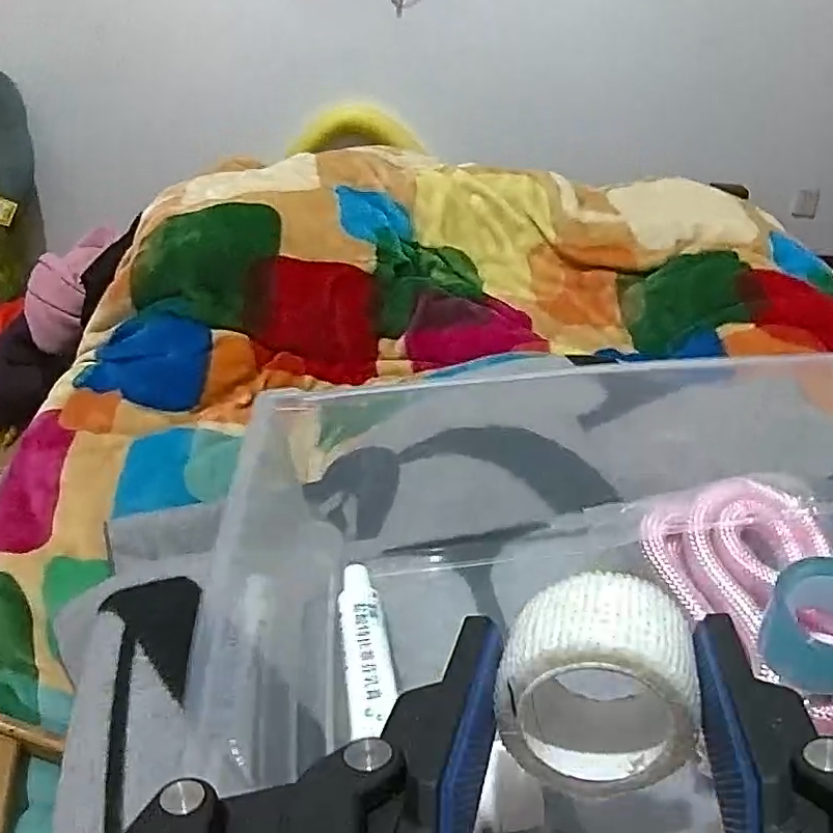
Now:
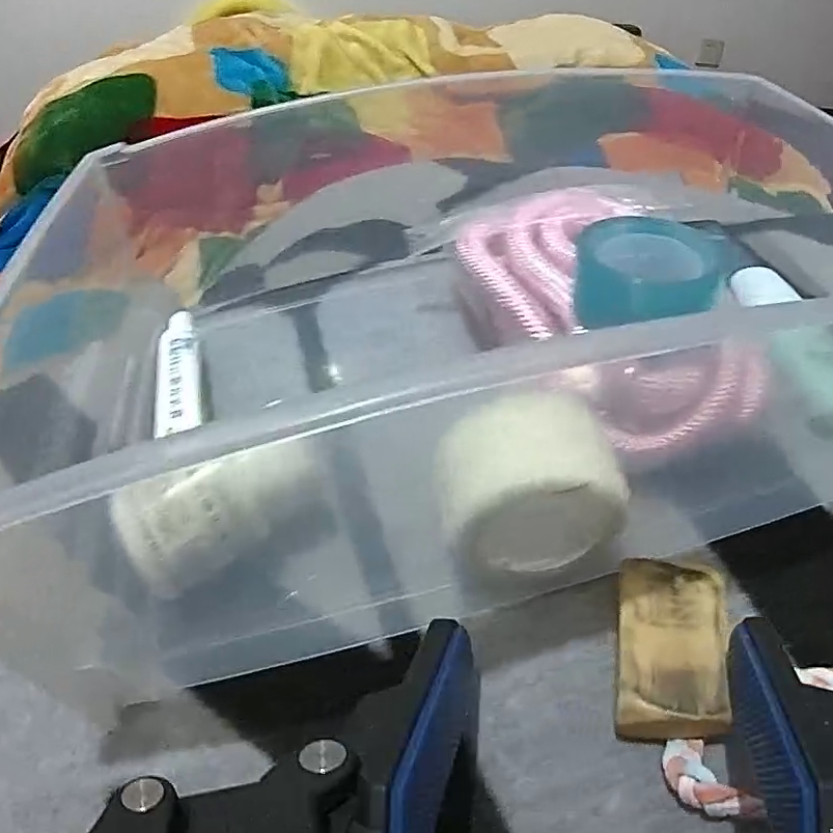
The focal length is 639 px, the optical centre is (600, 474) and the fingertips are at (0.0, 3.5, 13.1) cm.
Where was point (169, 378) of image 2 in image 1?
[360, 650]
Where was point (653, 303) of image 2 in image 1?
out of view
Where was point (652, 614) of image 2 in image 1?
out of view
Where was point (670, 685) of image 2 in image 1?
out of view
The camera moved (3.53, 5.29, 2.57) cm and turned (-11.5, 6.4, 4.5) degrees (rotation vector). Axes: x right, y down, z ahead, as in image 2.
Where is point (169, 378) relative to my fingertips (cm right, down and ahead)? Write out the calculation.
Match in image 1: (360, 650)
Lens distortion: too large to triangulate
Estimated depth ≈ 16.0 cm
Right of the camera ≈ -13.1 cm
Down from the camera ≈ -2.9 cm
From the fingertips = (right, down, depth) - fingertips = (-13.1, -2.9, 16.0) - (0.0, 3.5, 13.1) = (-13.1, -6.4, 2.9) cm
Between the fingers? no
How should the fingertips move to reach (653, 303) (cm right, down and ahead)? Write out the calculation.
Match in image 1: out of view, so can't triangulate
Estimated depth ≈ 14.8 cm
Right of the camera = (x - centre x) × depth / focal length = (653 - 600) × 14.8 / 639 = 1.2 cm
Down from the camera = (y - centre y) × depth / focal length = (303 - 474) × 14.8 / 639 = -4.0 cm
From the fingertips = (right, down, depth) - fingertips = (1.2, -4.0, 14.8) - (0.0, 3.5, 13.1) = (1.2, -7.5, 1.7) cm
Between the fingers? no
